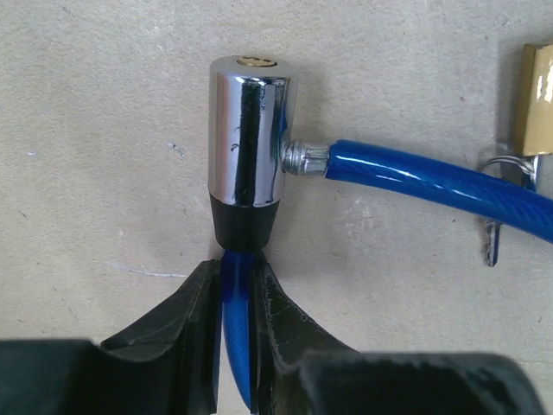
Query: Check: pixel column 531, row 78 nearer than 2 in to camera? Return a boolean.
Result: false
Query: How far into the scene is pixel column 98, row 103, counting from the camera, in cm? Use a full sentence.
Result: Relative to the camera, pixel column 98, row 103 sits at a depth of 12.8 cm.
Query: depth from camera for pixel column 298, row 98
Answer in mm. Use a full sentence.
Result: The estimated depth of pixel column 298, row 98 from the camera is 122 mm.
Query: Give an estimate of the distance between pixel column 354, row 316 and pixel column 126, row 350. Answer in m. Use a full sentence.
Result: Pixel column 354, row 316 and pixel column 126, row 350 sit about 0.111 m from each other.
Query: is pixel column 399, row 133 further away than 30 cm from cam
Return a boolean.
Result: false
